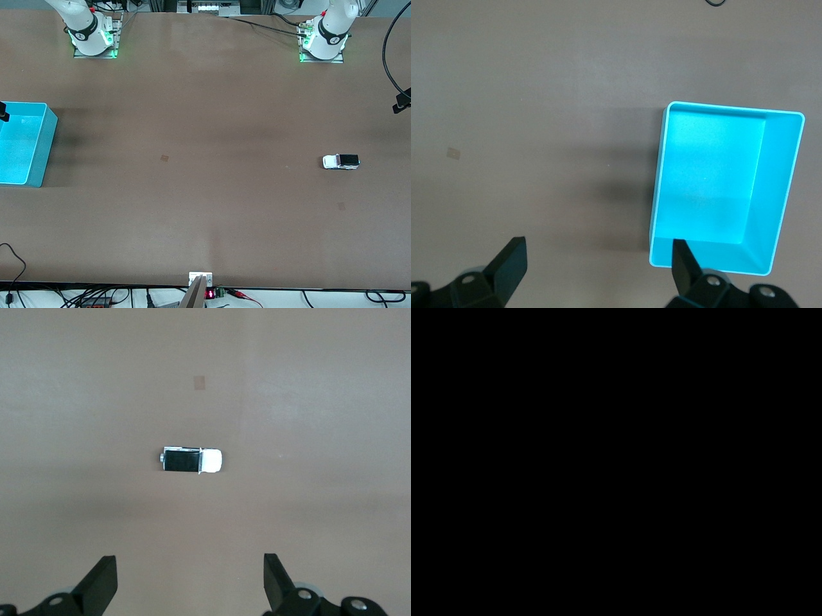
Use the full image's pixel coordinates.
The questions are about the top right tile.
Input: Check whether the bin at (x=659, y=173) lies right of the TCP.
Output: yes
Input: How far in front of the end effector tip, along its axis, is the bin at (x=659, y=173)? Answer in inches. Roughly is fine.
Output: 12
